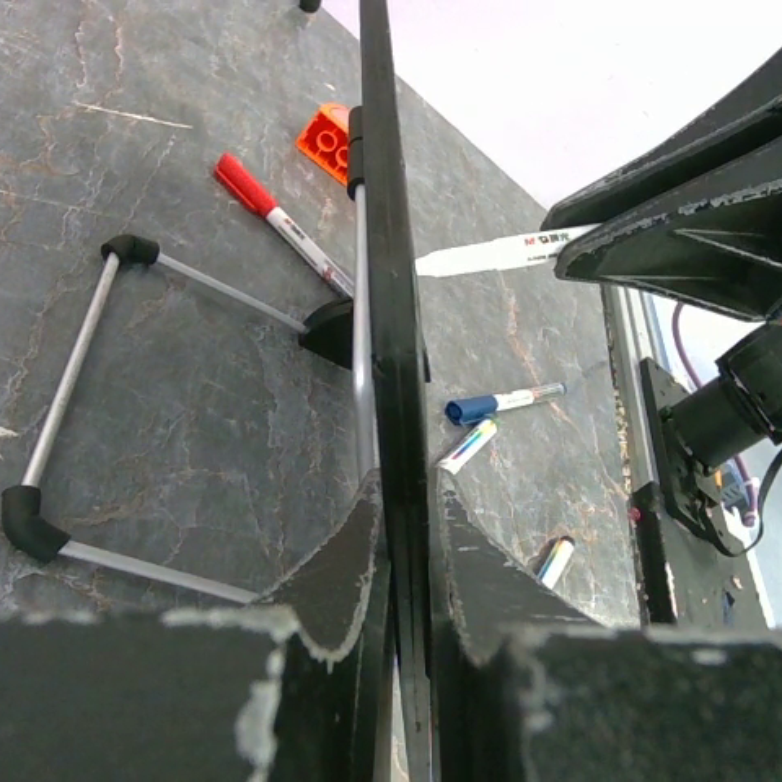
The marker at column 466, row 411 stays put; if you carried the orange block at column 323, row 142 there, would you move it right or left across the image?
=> Right.
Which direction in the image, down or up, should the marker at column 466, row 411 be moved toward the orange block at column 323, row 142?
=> Up.
